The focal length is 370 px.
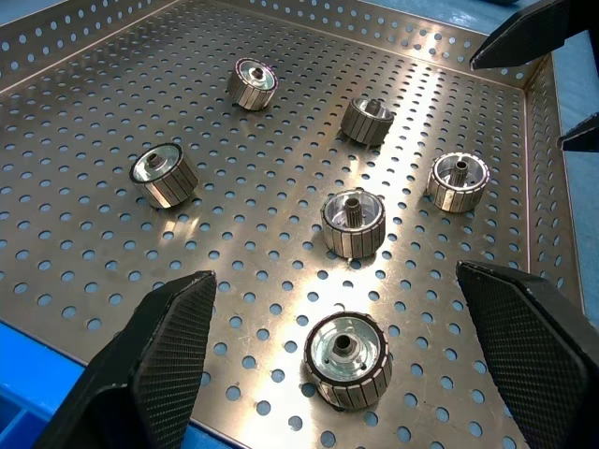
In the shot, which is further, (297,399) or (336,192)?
(336,192)

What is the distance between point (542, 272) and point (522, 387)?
0.656 ft

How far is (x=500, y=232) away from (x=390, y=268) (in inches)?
3.69

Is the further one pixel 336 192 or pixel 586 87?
pixel 586 87

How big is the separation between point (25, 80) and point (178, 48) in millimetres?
143

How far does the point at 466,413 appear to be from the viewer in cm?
18.5

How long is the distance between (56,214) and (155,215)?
6.4 centimetres

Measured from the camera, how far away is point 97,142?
28.5cm

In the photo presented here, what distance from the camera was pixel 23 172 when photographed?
25.7cm

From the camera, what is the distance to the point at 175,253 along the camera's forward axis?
0.755ft

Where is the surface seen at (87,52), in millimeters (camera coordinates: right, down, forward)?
(-212, -173, 356)

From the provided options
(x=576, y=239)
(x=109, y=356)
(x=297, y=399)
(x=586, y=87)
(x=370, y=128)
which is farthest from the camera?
(x=586, y=87)

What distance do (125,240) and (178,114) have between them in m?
0.14

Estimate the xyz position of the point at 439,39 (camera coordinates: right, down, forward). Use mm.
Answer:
(150, -206, 399)

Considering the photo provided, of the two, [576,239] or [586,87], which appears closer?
[576,239]

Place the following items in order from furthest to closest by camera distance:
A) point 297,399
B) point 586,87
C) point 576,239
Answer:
point 586,87 → point 576,239 → point 297,399

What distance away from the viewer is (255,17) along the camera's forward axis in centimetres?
44.5

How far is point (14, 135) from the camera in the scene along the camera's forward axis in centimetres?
27.8

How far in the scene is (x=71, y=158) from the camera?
0.27 meters

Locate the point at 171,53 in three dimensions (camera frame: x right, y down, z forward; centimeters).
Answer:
(-13.5, -17.9, 37.5)

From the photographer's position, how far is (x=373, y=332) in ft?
0.60

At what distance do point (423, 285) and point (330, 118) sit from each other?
0.18 metres

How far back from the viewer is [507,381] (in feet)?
0.26
